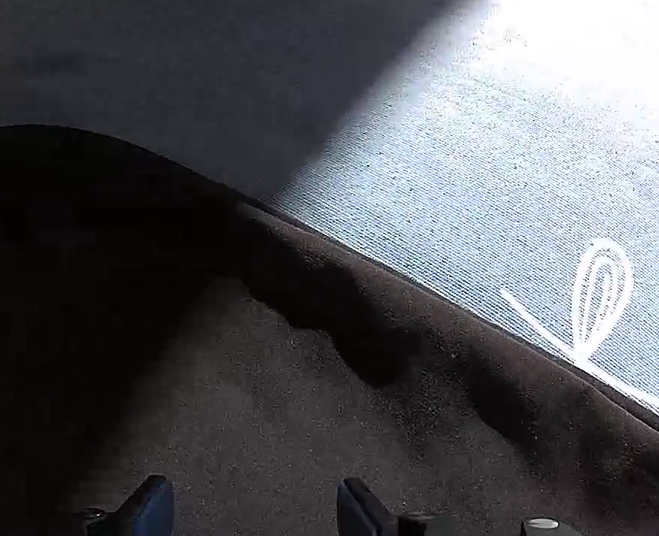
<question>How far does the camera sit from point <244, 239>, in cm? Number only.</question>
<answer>26.3</answer>
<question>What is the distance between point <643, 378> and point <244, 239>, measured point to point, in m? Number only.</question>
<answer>0.200</answer>
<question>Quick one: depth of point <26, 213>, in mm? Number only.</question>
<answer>297</answer>
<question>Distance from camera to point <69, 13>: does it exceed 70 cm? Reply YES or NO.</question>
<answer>NO</answer>
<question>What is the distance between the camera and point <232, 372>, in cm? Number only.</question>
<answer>24.3</answer>
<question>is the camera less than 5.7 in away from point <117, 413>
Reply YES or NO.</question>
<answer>NO</answer>
